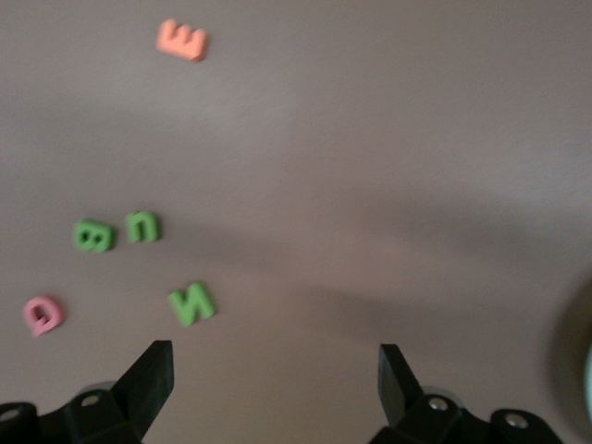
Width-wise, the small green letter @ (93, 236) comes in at 4 cm.
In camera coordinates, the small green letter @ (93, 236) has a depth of 30 cm.
